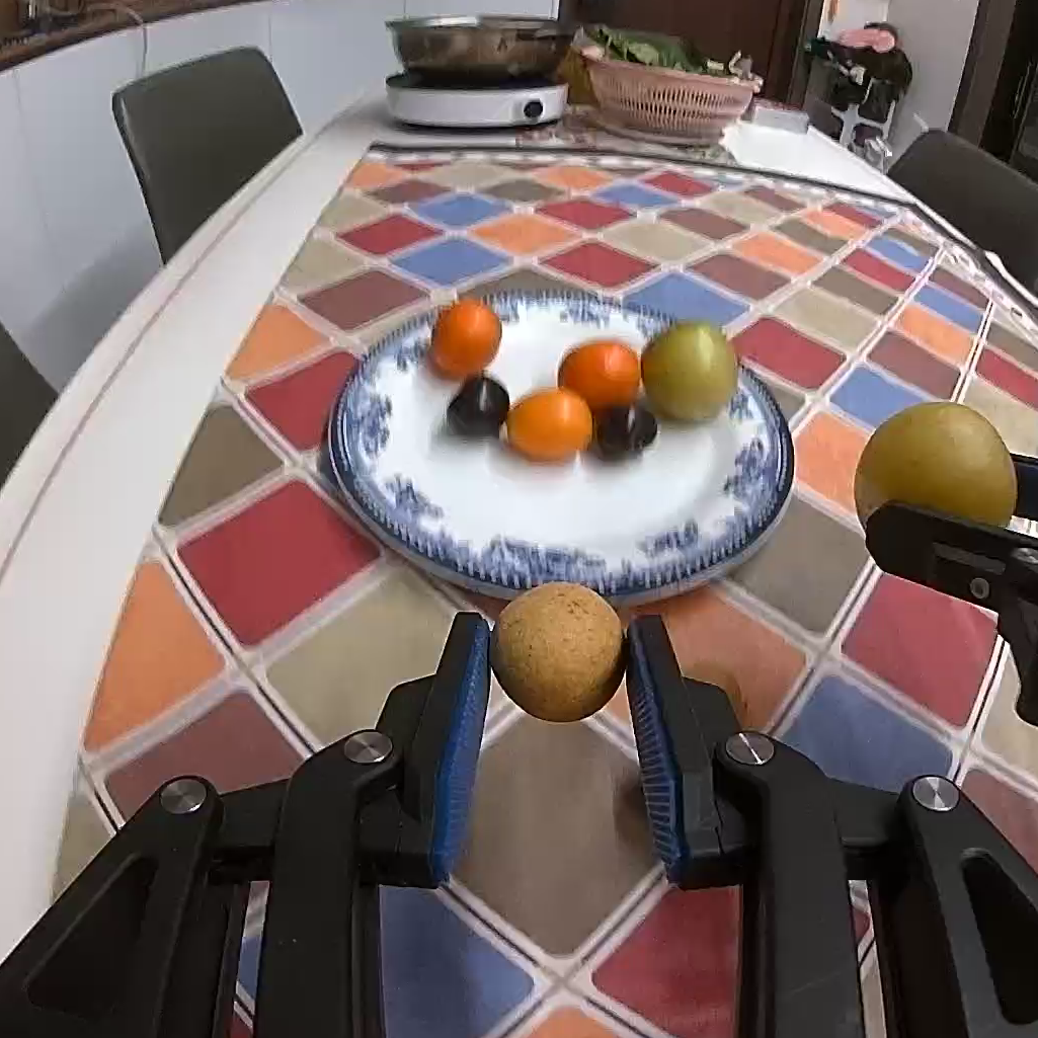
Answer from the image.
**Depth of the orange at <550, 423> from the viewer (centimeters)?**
Maybe 26.9 centimeters.

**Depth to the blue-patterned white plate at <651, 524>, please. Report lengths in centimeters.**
I'd say 25.8 centimeters.

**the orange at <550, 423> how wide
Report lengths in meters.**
About 0.037 meters.

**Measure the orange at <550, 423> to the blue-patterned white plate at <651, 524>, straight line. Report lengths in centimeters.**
It comes to 6.1 centimeters.

